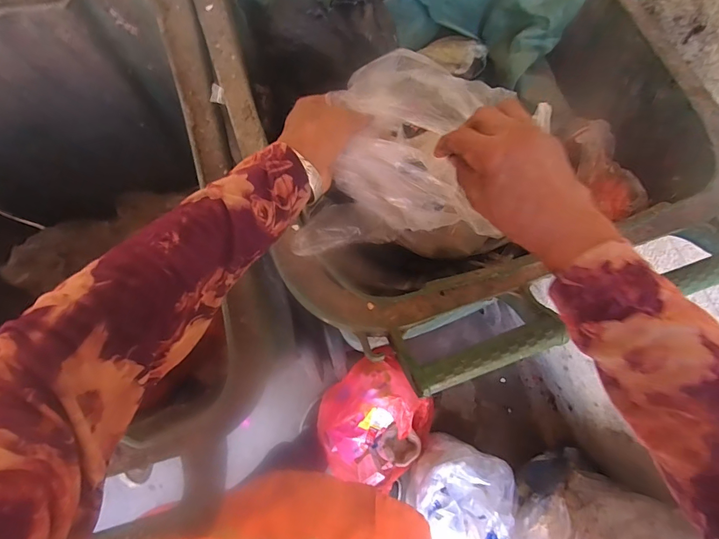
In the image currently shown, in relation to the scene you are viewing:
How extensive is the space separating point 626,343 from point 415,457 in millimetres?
1031

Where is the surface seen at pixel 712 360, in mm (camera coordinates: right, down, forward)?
(200, 51, 226)

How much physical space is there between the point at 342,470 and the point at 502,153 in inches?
42.07

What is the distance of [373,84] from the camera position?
37.5cm

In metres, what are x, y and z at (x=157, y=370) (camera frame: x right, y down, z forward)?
(-0.146, 0.073, 0.289)

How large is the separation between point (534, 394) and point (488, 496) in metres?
0.42

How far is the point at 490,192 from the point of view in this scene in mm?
300

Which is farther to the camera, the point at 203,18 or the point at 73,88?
the point at 73,88

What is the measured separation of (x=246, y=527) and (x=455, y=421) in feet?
3.41

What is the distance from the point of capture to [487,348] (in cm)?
35.4

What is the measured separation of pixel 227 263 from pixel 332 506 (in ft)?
1.04

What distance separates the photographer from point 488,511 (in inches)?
38.63

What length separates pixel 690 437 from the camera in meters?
0.23

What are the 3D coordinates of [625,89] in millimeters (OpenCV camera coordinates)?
(378, -256, 568)

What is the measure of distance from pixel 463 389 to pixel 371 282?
0.92 metres

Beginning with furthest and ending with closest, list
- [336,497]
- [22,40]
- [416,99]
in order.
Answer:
[22,40]
[336,497]
[416,99]

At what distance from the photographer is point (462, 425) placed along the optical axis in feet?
4.23

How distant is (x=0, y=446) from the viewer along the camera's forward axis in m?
0.19

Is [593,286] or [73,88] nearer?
[593,286]

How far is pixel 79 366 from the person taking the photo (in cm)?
23.0

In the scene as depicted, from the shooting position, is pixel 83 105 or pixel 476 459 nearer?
pixel 83 105

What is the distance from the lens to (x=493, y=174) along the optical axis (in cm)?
29.2

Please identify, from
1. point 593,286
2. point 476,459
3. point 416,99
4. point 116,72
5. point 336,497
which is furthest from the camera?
point 476,459
